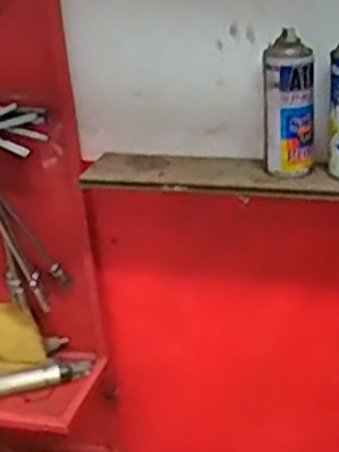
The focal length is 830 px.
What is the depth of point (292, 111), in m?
1.052
